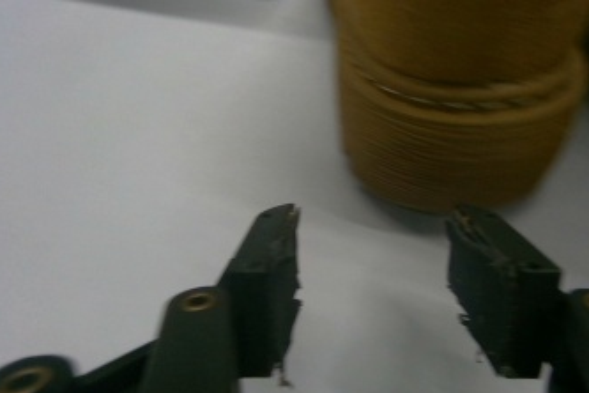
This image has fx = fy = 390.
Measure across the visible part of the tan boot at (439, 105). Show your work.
True size ≈ 7.4 cm
Opposite edges: (342, 105), (577, 105)
Apparent size = 577 - 342 = 235 px
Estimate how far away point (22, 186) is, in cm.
16.8
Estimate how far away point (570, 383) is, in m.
0.064
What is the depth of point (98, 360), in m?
0.124
